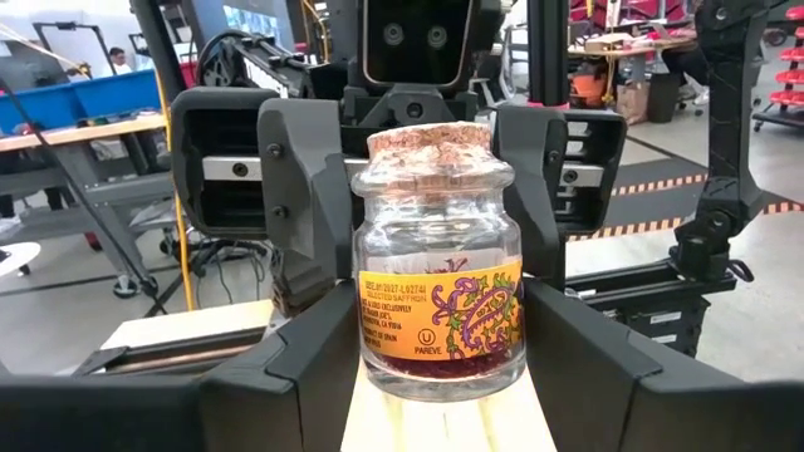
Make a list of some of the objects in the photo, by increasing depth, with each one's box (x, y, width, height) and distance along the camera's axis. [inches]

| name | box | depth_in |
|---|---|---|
| wooden workbench | [102, 301, 455, 151] | 18.5 |
| wooden workbench | [0, 114, 165, 38] | 77.9 |
| blue plastic bin | [72, 70, 88, 48] | 81.0 |
| blue plastic bin | [0, 84, 87, 50] | 82.2 |
| wooden workbench | [568, 39, 127, 20] | 156.7 |

